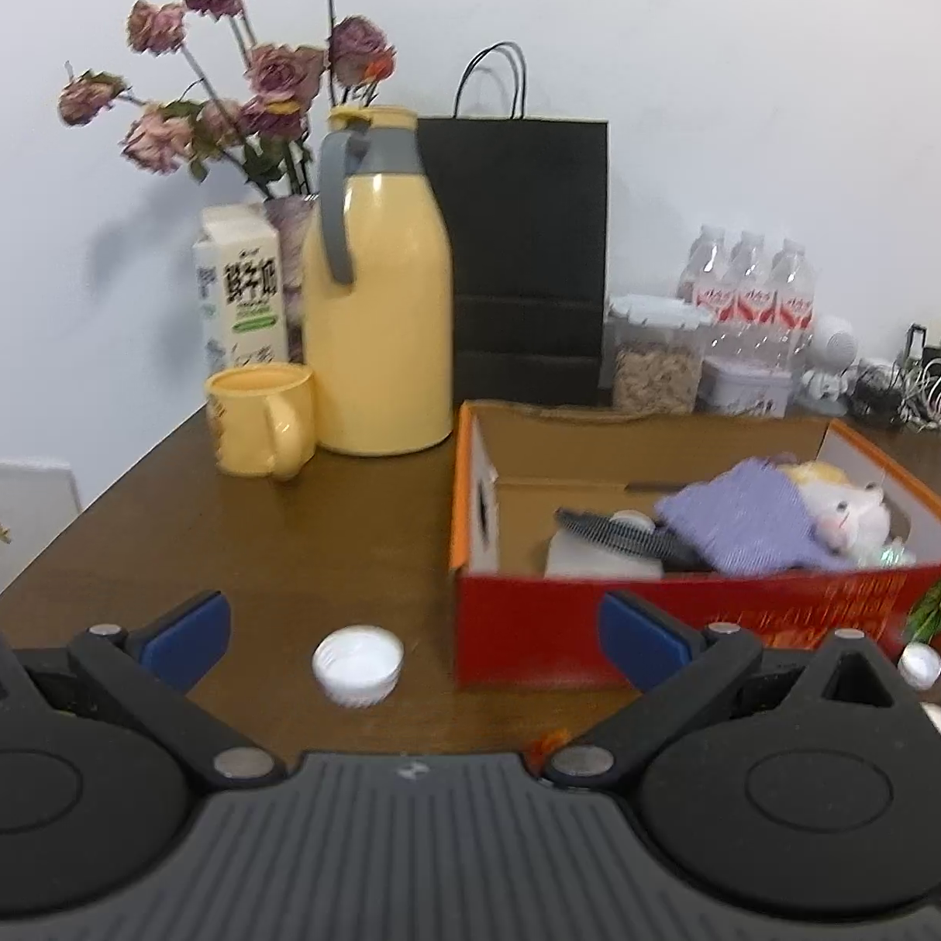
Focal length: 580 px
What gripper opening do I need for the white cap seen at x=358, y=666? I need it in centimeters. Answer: About 4.3 centimeters across.
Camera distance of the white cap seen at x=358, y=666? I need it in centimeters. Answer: Roughly 26.2 centimeters from the viewpoint.
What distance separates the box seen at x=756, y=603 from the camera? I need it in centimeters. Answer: The depth is 22.6 centimeters.
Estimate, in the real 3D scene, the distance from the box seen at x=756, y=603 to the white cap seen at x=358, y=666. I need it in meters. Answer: Looks like 0.189 meters.
